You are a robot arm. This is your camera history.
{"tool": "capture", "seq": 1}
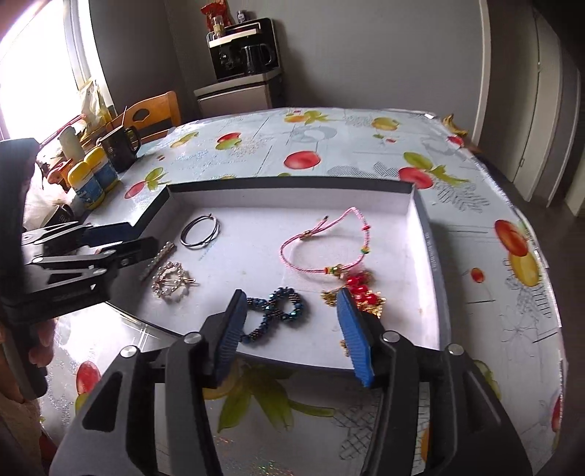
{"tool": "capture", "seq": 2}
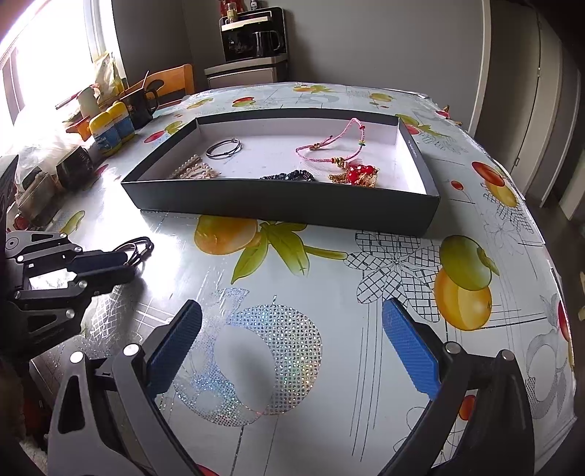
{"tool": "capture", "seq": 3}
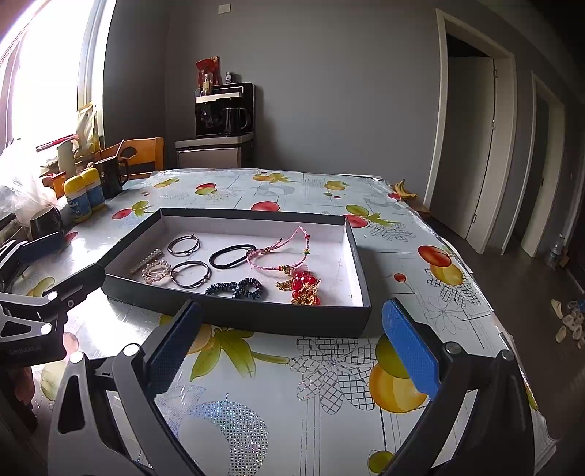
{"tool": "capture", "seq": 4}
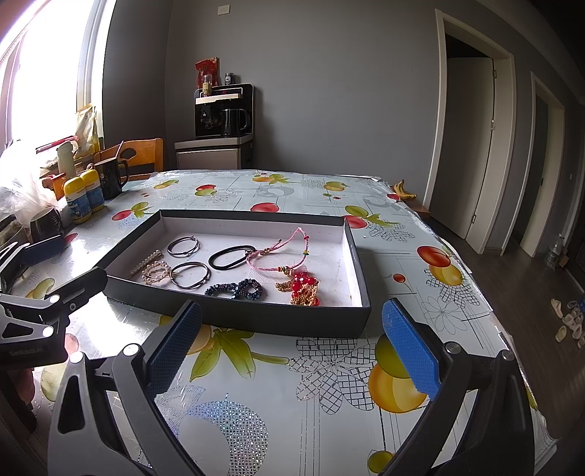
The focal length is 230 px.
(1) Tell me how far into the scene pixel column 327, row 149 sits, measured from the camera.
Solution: 139cm
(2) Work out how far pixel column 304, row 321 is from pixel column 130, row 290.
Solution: 18cm
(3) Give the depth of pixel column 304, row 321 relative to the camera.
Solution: 17cm
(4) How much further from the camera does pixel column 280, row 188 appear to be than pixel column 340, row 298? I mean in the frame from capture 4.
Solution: 31cm
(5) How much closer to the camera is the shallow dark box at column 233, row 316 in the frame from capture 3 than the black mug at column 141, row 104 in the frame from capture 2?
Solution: 27cm
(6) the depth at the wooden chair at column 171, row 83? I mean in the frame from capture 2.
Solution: 63cm
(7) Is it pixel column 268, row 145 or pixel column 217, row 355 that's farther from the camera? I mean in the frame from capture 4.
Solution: Pixel column 268, row 145
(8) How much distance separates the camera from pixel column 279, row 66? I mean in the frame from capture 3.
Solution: 113cm
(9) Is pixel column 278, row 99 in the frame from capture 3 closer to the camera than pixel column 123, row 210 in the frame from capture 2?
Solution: No
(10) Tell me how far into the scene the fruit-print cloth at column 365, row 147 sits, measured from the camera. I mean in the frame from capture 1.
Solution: 33cm
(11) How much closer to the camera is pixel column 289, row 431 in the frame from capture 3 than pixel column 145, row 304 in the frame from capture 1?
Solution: 8cm
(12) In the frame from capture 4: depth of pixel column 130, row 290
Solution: 18cm
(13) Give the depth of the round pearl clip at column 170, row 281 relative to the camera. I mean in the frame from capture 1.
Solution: 20cm
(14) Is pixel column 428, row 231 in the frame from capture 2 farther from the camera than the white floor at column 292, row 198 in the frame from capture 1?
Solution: No
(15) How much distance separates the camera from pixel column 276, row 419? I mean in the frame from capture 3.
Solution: 12cm
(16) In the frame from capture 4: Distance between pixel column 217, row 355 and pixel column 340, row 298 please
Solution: 14cm
